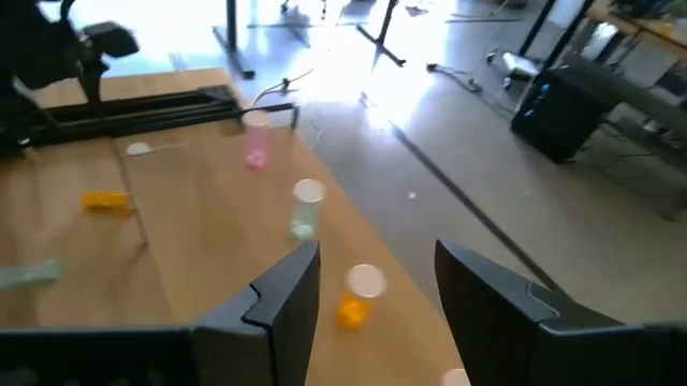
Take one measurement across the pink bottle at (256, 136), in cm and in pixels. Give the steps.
True size ≈ 6.3 cm
Opposite edges: (256, 110), (256, 167)
Apparent size = 167 - 110 = 57 px
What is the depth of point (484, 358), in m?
0.077
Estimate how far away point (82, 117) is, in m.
0.566
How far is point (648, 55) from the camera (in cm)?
319.7
